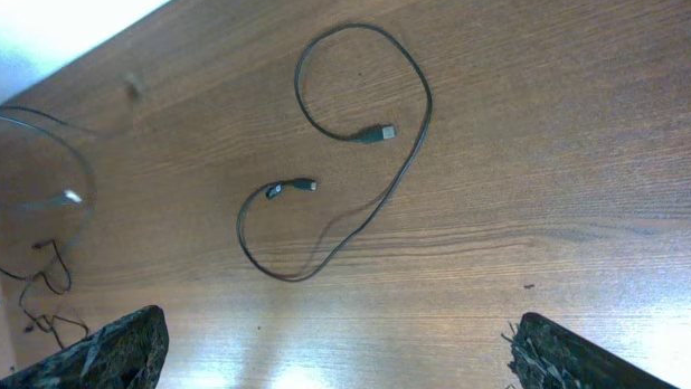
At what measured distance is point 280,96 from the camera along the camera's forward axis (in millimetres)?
471

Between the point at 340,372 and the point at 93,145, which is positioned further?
the point at 93,145

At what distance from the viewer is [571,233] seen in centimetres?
34.3

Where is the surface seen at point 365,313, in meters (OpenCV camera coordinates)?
(0.024, 0.146, 0.443)

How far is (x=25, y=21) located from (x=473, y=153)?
656mm

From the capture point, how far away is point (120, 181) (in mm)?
626

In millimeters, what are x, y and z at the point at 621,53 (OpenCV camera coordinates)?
(242, -124, 316)

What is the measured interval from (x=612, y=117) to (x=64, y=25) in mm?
733

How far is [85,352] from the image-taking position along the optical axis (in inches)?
2.61

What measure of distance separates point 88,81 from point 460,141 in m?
0.652

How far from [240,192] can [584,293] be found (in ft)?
1.384

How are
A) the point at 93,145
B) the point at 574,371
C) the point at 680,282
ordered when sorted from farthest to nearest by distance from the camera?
the point at 93,145
the point at 680,282
the point at 574,371

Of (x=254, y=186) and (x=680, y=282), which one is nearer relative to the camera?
(x=680, y=282)

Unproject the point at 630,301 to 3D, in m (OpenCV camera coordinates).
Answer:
(0.259, 0.097, 0.327)

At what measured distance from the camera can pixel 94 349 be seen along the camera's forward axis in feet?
0.224

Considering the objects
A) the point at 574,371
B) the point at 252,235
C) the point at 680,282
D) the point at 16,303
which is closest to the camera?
the point at 574,371

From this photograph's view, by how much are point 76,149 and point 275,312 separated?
508mm

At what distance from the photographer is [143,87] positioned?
581 millimetres

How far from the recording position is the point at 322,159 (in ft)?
1.480

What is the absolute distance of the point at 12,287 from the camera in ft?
2.694

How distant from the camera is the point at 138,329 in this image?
81 mm

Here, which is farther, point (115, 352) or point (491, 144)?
point (491, 144)

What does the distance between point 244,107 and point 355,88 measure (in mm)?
166
